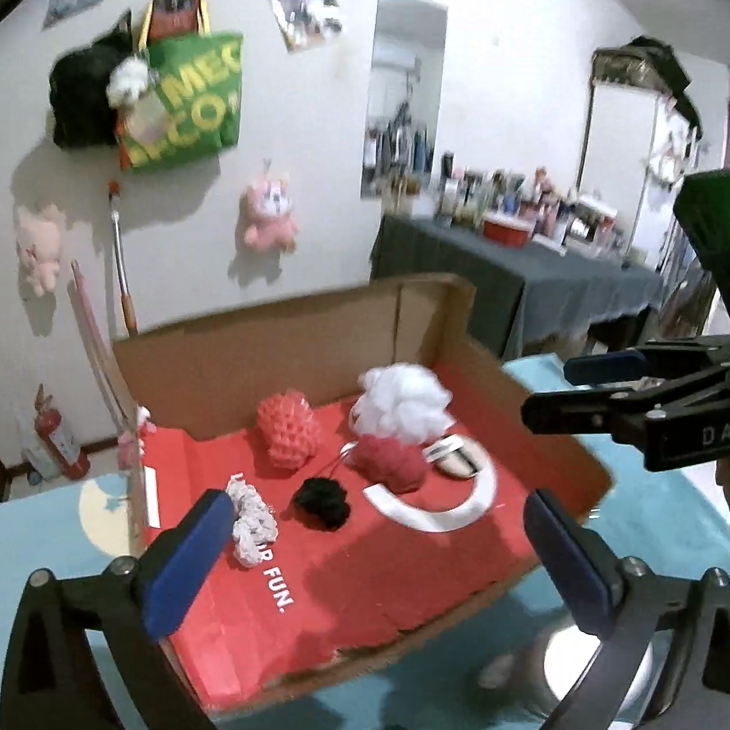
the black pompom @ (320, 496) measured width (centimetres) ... 4.5
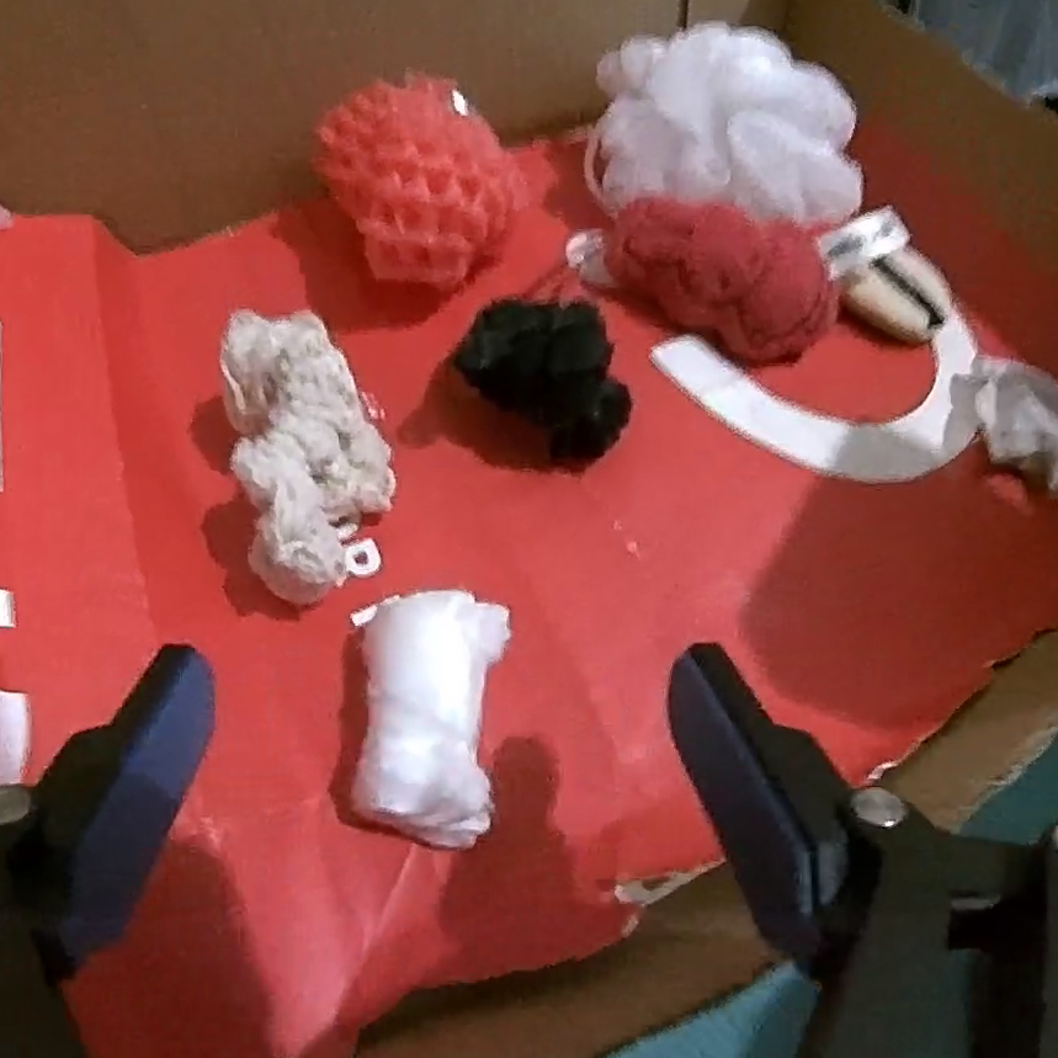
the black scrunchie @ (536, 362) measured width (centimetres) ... 3.1
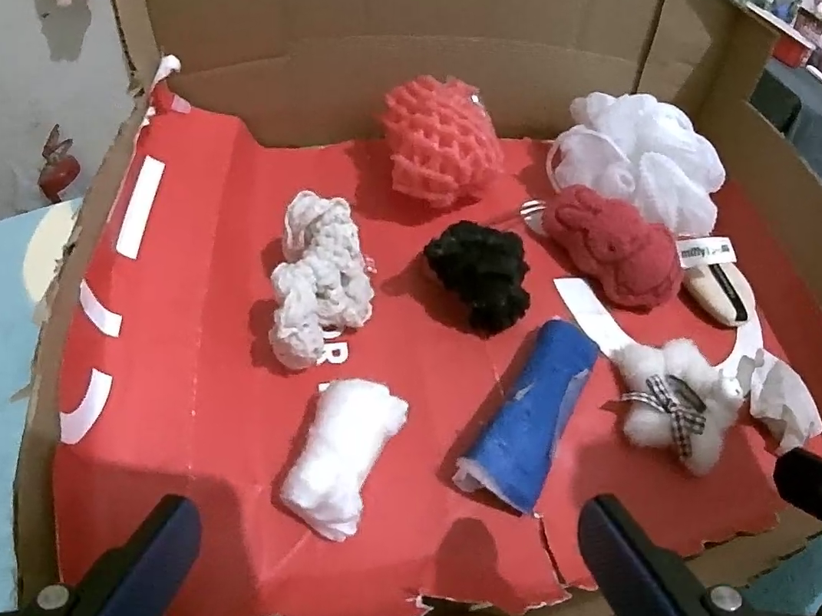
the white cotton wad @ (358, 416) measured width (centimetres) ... 2.1
